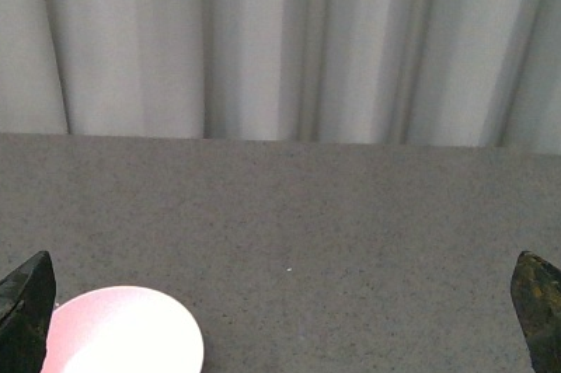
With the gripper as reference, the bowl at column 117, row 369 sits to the left.
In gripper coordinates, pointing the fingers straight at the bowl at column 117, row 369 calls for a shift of 9.0 centimetres left and 28.7 centimetres down.
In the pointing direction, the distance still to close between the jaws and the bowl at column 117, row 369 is 19.8 centimetres.
